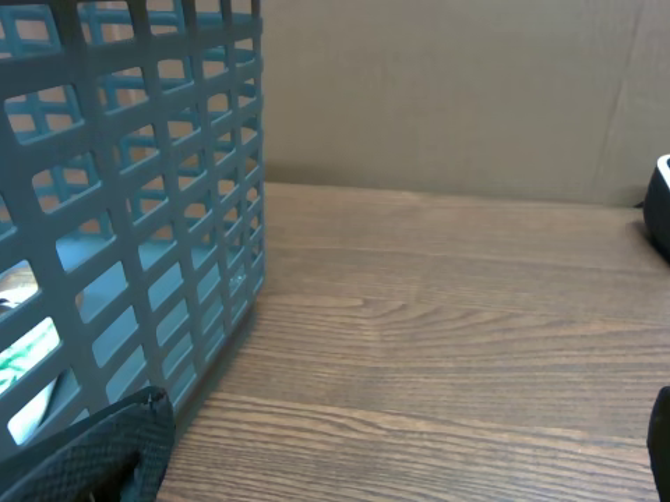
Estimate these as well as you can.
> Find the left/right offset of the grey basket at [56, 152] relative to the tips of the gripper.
Left: 10.3 cm
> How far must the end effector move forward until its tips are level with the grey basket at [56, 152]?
6.3 cm
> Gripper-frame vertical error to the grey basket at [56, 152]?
Up: 4.0 cm
